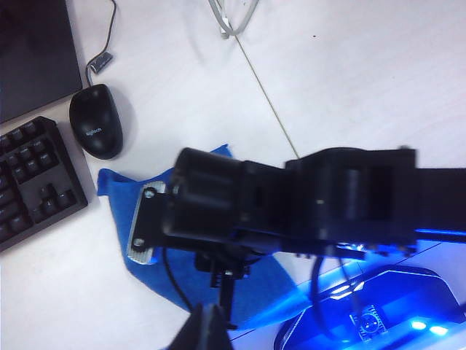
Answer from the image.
Operator: What distance along the pointing axis separates the jaws from the keyboard at [33, 183]? In mm, please.
Robot: 305 millimetres
Operator: gripper has to go left to reach the black mouse at [97, 130]? (yes/no)
Robot: yes
Operator: Gripper needs to go left or right to reach the keyboard at [33, 183]?
Robot: left
Operator: The black mouse at [97, 130] — how far ahead of the fingertips along the approach axis? In mm, please.
Robot: 343 millimetres
